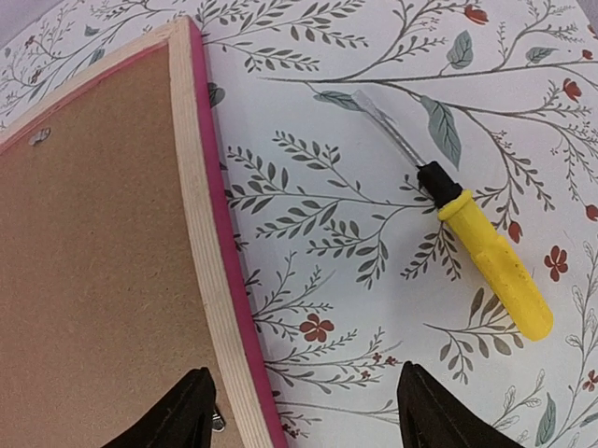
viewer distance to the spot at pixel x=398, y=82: 14.8 centimetres.
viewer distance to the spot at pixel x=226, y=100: 16.2 centimetres.
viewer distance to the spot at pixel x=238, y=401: 12.7 centimetres.
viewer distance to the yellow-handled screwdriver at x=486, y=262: 12.0 centimetres.
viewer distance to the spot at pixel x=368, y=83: 15.1 centimetres.
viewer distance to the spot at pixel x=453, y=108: 14.2 centimetres.
